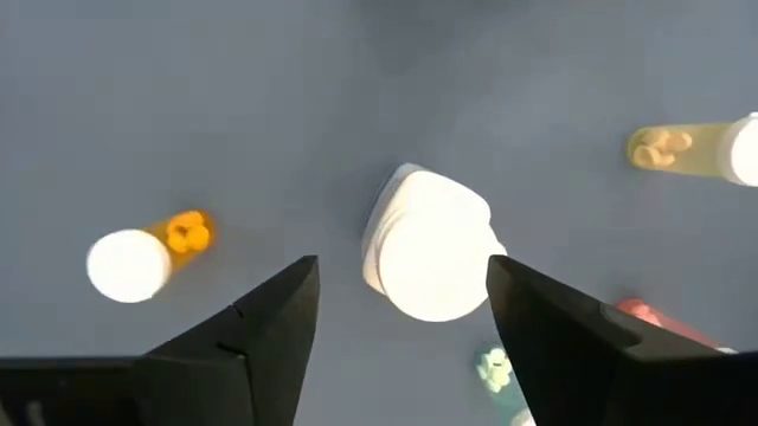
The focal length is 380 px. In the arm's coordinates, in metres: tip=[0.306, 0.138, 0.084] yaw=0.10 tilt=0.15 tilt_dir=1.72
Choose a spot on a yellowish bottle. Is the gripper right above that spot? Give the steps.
Yellowish bottle: pixel (686, 149)
Going straight down, the gripper lands at: (404, 268)
Offset right in the image ≈ 0.125 m
Offset up in the image ≈ 0.035 m
Image right, in the arm's axes = (cos(yaw), sin(yaw)) = (cos(0.10), sin(0.10)) = (0.995, 0.100)
Image up, in the arm's axes = (-sin(yaw), cos(yaw)) = (-0.100, 0.995)
Move = offset right · image right + offset up · image up = 0.125 · (0.995, 0.100) + 0.035 · (-0.100, 0.995) = (0.121, 0.047) m
Target = tip + move = (0.306, 0.138) + (0.121, 0.047) = (0.427, 0.185) m
Distance to move = √(0.121² + 0.047²) = 0.130 m
Lined up (within 0.02 m)? 0.130 ≥ 0.02, so no
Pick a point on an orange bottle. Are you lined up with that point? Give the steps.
Orange bottle: pixel (143, 256)
Going straight down, the gripper lands at: (404, 268)
Offset right in the image ≈ -0.094 m
Offset up in the image ≈ -0.004 m
Image right, in the arm's axes = (cos(yaw), sin(yaw)) = (cos(0.10), sin(0.10)) = (0.995, 0.100)
Image up, in the arm's axes = (-sin(yaw), cos(yaw)) = (-0.100, 0.995)
Move = offset right · image right + offset up · image up = -0.094 · (0.995, 0.100) + (-0.004) · (-0.100, 0.995) = (-0.093, -0.013) m
Target = tip + move = (0.306, 0.138) + (-0.093, -0.013) = (0.213, 0.125) m
Distance to move = √((-0.093)² + (-0.013)²) = 0.094 m
Lined up (within 0.02 m)? 0.094 ≥ 0.02, so no
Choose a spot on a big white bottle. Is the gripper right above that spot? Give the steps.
Big white bottle: pixel (432, 241)
Going straight down, the gripper lands at: (404, 268)
Offset right in the image ≈ 0.008 m
Offset up in the image ≈ 0.008 m
Image right, in the arm's axes = (cos(yaw), sin(yaw)) = (cos(0.10), sin(0.10)) = (0.995, 0.100)
Image up, in the arm's axes = (-sin(yaw), cos(yaw)) = (-0.100, 0.995)
Move = offset right · image right + offset up · image up = 0.008 · (0.995, 0.100) + 0.008 · (-0.100, 0.995) = (0.007, 0.009) m
Target = tip + move = (0.306, 0.138) + (0.007, 0.009) = (0.313, 0.147) m
Distance to move = √(0.007² + 0.009²) = 0.011 m
Lined up (within 0.02 m)? 0.011 < 0.02, so yes
